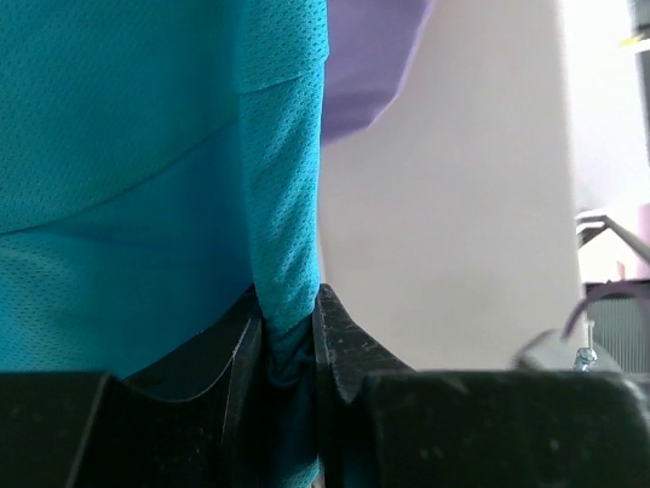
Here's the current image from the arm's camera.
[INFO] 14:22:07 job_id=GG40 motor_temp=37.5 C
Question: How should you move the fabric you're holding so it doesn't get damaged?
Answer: Slowly, with a firm grip and no yanking.

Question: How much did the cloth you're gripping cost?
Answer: I can't tell what the cloth cost from the photo.

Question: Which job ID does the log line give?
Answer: The log line gives the job ID GG40.

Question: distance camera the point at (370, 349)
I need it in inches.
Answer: 3.6 inches

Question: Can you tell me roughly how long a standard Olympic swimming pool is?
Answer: An Olympic swimming pool is 50 metres long.

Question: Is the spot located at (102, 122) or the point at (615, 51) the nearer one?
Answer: the spot located at (102, 122)

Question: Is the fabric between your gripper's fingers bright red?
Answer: No, the fabric between my fingers is teal.

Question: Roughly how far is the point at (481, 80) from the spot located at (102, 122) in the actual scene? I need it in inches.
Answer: 24.9 inches

